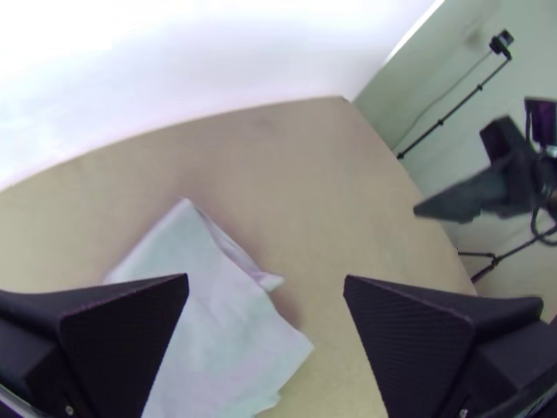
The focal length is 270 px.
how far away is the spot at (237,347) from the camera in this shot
21.5 cm.
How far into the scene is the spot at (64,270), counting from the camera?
20.4 cm.
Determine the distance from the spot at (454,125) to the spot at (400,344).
171.1 cm.
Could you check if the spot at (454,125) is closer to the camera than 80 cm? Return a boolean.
False
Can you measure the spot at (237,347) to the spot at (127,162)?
24.9 cm.
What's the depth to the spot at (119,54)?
21.7 cm.
